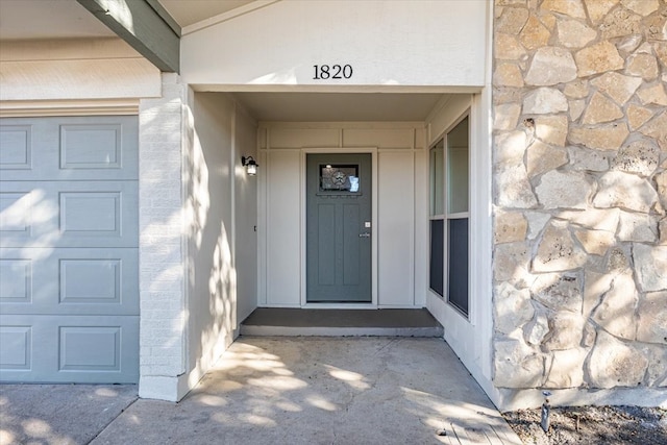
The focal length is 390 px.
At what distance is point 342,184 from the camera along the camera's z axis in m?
4.93

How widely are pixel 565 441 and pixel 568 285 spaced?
3.11 feet

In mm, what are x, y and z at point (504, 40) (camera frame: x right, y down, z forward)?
(1158, -1232, 2637)

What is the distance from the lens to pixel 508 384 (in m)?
2.61

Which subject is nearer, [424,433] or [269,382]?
[424,433]

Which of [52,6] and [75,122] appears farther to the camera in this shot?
[75,122]

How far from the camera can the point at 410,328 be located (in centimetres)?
404

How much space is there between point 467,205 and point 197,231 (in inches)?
86.4

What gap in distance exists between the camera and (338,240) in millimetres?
4895

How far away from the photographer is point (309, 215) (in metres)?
4.91

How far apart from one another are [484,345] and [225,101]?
2.98 meters

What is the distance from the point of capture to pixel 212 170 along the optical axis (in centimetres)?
328

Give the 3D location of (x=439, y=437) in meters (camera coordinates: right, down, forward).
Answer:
(0.62, 1.26, 2.30)

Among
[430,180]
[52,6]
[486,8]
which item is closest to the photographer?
[52,6]

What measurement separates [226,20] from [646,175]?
9.95 feet

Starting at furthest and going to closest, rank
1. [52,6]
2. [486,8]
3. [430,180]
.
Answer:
[430,180]
[486,8]
[52,6]

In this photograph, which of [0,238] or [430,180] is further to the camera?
[430,180]

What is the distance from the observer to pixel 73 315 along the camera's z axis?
290cm

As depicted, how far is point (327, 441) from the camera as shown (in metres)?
2.26

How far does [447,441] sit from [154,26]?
120 inches

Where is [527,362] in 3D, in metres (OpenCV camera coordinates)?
(1.30, 0.93, 2.61)

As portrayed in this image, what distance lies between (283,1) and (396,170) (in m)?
2.53

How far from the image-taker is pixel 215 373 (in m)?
3.17
